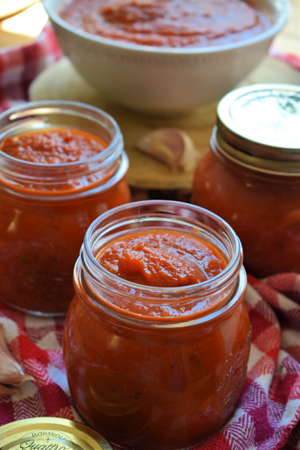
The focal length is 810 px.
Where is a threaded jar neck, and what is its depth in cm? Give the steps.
Position in the image: (159, 296)
Endpoints: (77, 262), (243, 269)
Size in pixels = sqrt((243 - 77)**2 + (269 - 262)**2) = 166 px
Physical size ~ 6.8 cm
Distance from the camera = focal length * physical size / size in pixels = 810 * 6.8 / 166 = 33.2 cm
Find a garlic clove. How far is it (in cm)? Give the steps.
Position in the image: (170, 148)
Endpoints: (141, 136), (197, 158)
Size in pixels = sqrt((197 - 141)**2 + (158 - 136)**2) = 60 px
Physical size ~ 3.7 cm
Distance from the camera = focal length * physical size / size in pixels = 810 * 3.7 / 60 = 50.0 cm
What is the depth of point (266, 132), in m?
0.406
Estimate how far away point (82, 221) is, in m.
0.394
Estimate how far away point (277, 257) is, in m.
0.417
